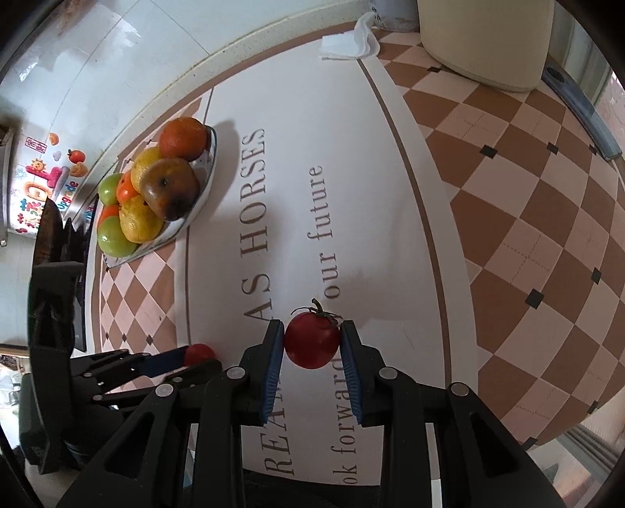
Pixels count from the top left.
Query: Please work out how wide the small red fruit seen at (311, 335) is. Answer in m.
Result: 0.026 metres
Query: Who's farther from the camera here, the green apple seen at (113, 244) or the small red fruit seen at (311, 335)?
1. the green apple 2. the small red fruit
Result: 1
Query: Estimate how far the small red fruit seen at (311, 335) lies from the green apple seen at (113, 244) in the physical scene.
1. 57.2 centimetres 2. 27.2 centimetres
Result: 2
